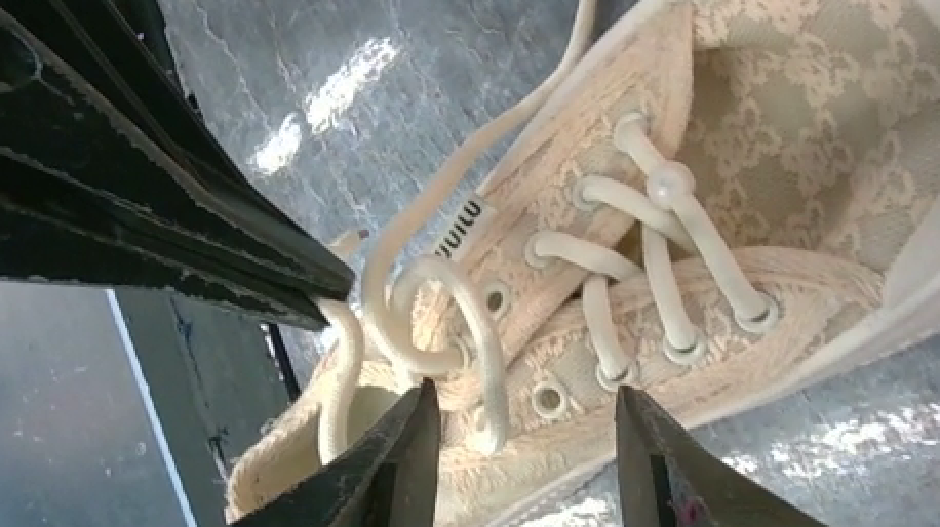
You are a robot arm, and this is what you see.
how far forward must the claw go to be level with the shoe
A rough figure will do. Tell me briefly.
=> Estimated 38 mm.
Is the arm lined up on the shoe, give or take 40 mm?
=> no
